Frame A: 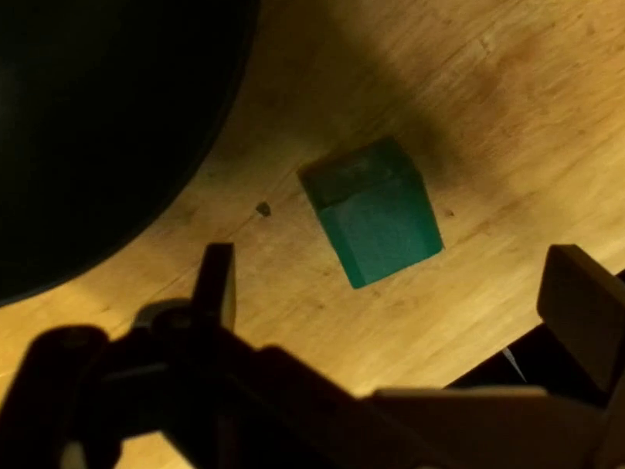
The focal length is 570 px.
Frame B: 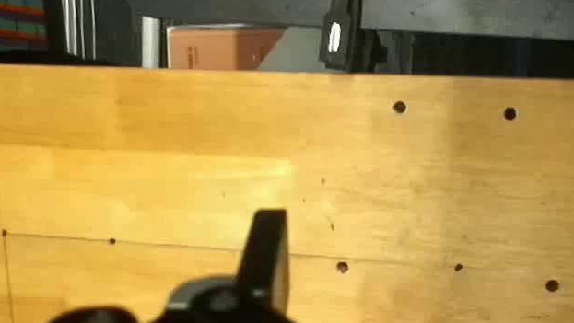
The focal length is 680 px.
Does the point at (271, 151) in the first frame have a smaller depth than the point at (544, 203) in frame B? yes
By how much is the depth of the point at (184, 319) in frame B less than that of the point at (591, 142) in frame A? 11.7 cm
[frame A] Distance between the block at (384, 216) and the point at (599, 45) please 10.4 cm
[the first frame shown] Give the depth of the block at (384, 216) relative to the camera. 20.2 cm
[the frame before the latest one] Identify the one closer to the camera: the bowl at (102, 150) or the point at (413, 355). the bowl at (102, 150)
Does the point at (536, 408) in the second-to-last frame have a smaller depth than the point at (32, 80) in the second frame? yes
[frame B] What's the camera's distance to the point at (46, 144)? 61.0 cm
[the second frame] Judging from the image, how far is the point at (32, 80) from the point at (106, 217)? 13.3 cm
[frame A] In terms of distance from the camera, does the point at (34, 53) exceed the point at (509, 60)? no
